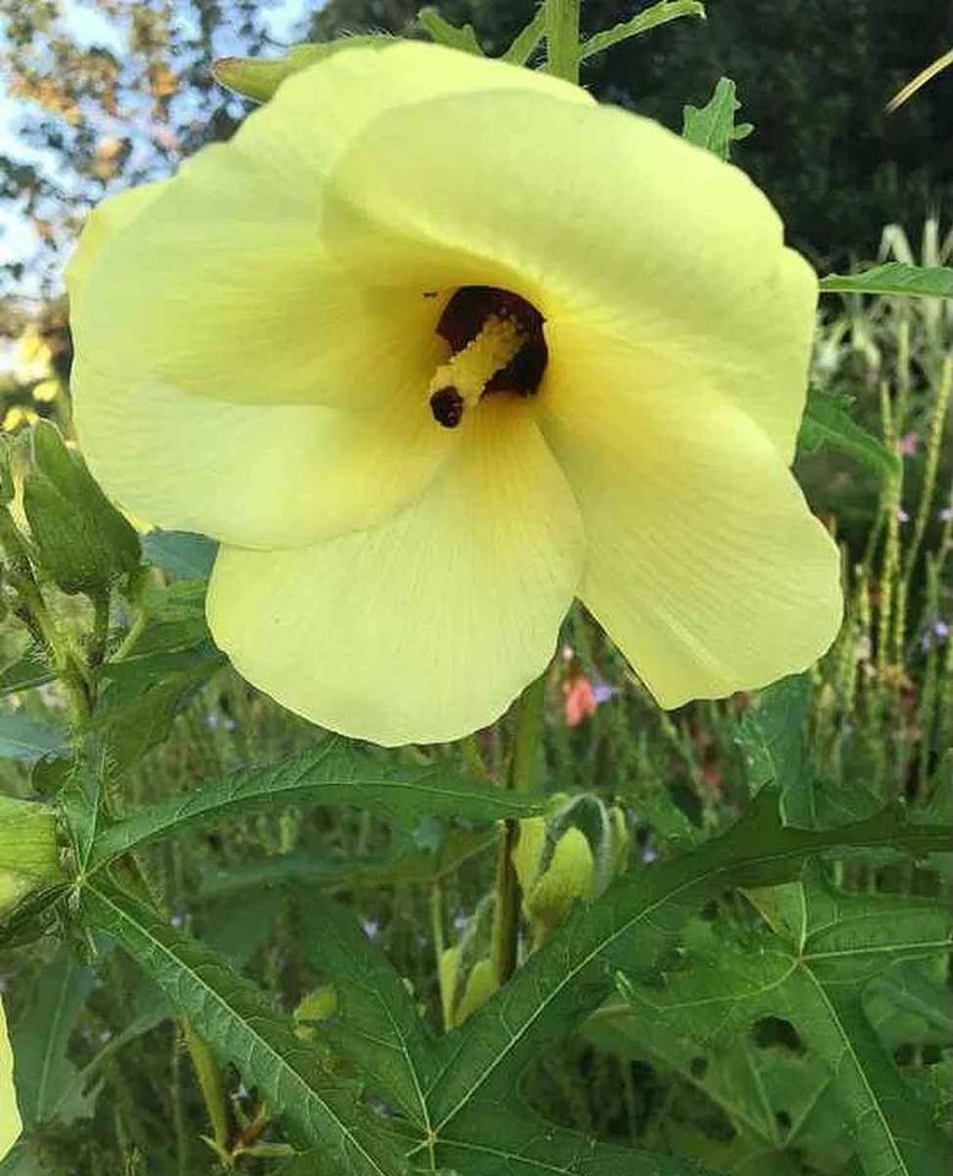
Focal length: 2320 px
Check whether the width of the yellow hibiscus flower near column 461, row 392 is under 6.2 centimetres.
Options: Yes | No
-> No
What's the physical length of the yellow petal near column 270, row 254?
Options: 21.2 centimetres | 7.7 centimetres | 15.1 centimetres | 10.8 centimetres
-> 7.7 centimetres
